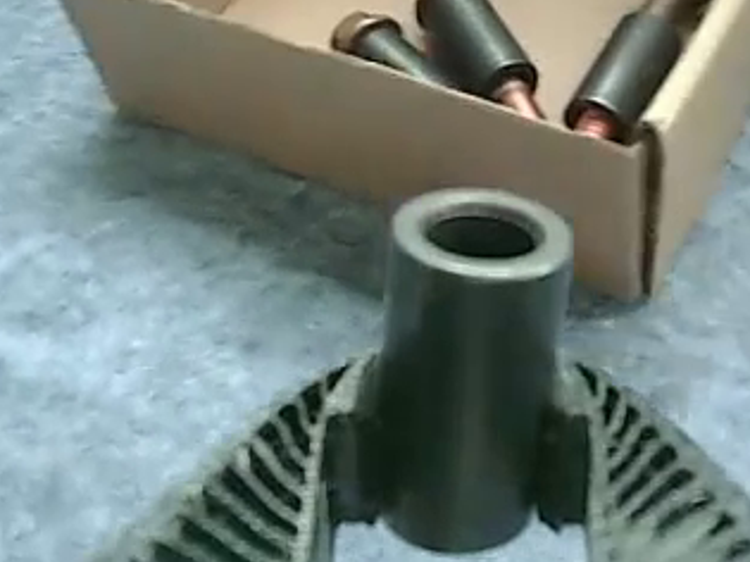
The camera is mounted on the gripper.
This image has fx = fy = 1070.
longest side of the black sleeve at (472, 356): 3.7 cm
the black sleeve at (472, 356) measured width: 1.8 cm
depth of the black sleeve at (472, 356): 10.0 cm
